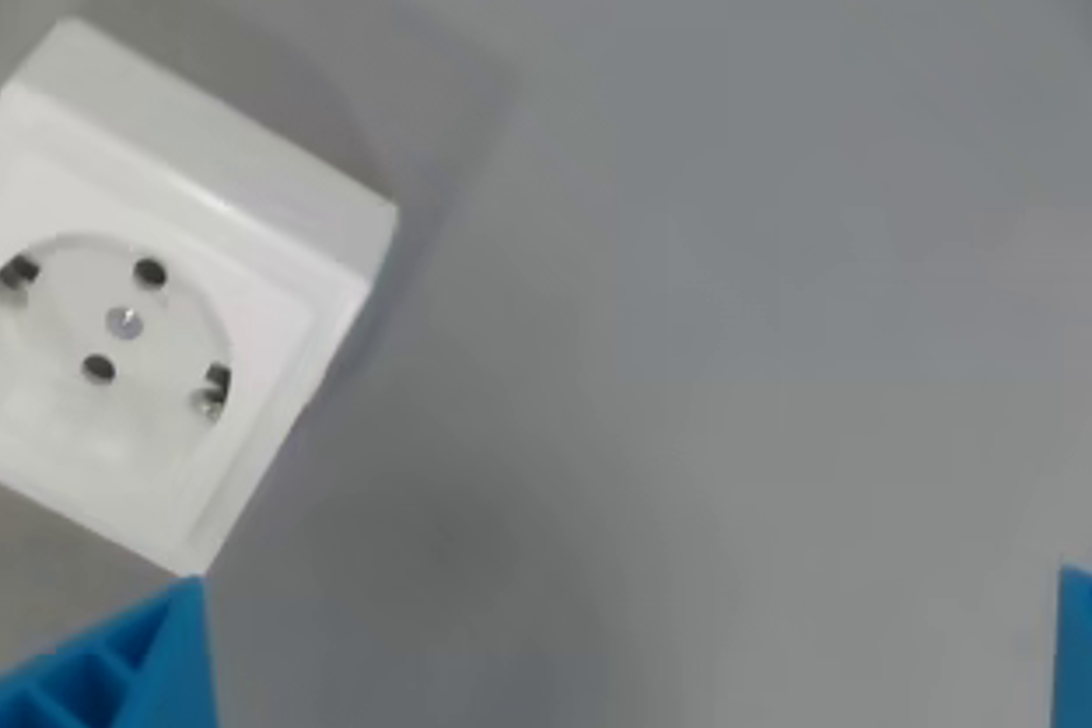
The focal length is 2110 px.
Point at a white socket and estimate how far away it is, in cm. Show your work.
Pixel: (145, 274)
Endpoints: (31, 494), (230, 105)
Size in the image = sqrt((230 - 31)^2 + (494 - 105)^2) = 437 px
Actual size: about 7.4 cm
Distance = focal length * actual size / size in the image = 2110 * 7.4 / 437 = 35.7 cm
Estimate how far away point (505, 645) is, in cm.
40.8
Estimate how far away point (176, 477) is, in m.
0.34
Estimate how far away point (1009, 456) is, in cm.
39.3
